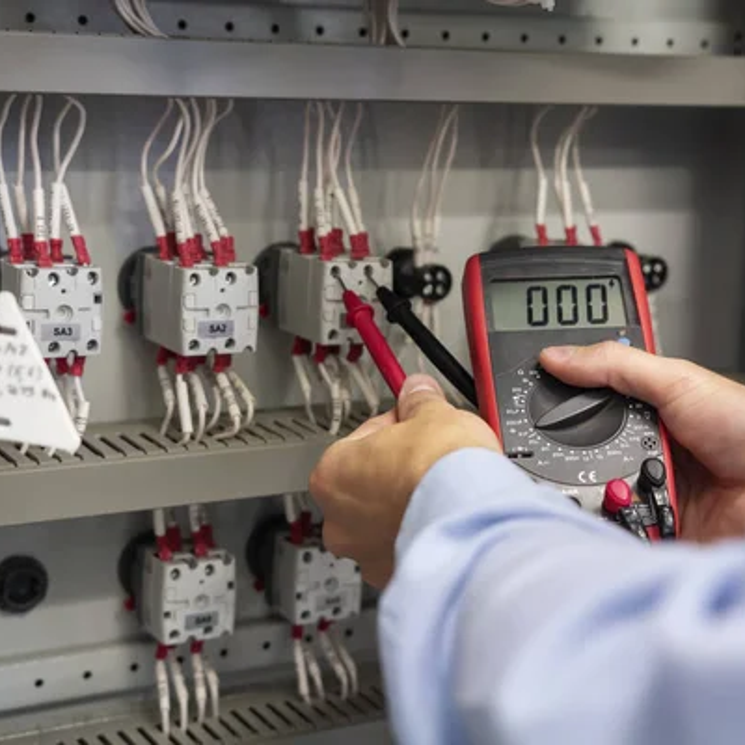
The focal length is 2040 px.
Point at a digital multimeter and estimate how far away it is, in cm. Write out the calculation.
Pixel: (554, 406)
Endpoints: (516, 250), (650, 533)
Span in pixels = sqrt((650 - 516)**2 + (533 - 250)**2) = 313 px
Actual span ~ 17.8 cm
Depth = focal length * actual span / span in pixels = 2040 * 17.8 / 313 = 116.0 cm
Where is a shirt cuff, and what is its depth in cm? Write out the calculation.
Pixel: (460, 490)
Endpoints: (401, 524), (513, 464)
Span in pixels = sqrt((513 - 401)**2 + (524 - 464)**2) = 127 px
Actual span ~ 5.5 cm
Depth = focal length * actual span / span in pixels = 2040 * 5.5 / 127 = 88.3 cm
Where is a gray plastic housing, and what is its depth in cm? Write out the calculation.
Pixel: (200, 306)
Endpoints: (140, 297), (257, 317)
Span in pixels = sqrt((257 - 140)**2 + (317 - 297)**2) = 119 px
Actual span ~ 7.4 cm
Depth = focal length * actual span / span in pixels = 2040 * 7.4 / 119 = 126.9 cm
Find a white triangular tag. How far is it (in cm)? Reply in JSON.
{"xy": [0, 386], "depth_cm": 91.4}
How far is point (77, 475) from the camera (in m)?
1.212
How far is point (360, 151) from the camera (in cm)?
139.9
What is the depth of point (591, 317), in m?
1.184
